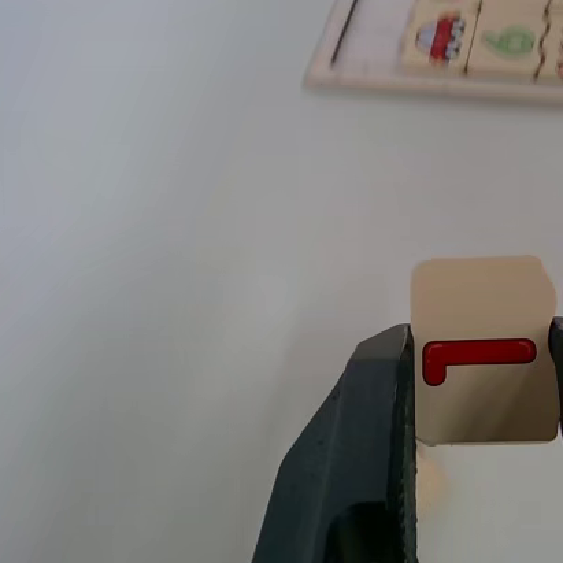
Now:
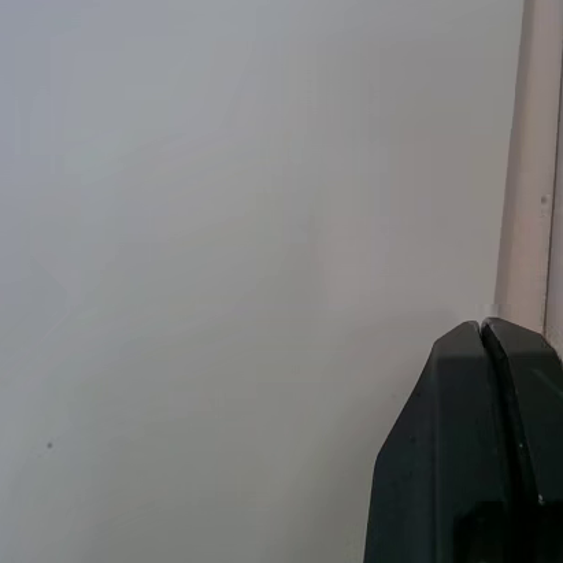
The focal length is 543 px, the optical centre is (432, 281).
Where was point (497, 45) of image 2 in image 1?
out of view
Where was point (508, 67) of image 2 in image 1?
out of view
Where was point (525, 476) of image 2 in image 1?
on the gripper
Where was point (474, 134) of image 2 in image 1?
out of view
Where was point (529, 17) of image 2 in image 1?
out of view
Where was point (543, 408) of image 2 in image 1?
on the gripper
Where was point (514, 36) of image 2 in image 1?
out of view
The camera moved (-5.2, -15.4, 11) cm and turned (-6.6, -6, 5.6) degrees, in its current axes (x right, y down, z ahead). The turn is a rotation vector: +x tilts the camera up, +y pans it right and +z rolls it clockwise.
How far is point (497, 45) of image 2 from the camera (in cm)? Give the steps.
In image 1: out of view, so can't triangulate
Depth by eye ≈ 13.9 cm
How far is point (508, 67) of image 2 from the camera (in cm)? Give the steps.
In image 1: out of view, so can't triangulate
Depth by eye ≈ 13.6 cm
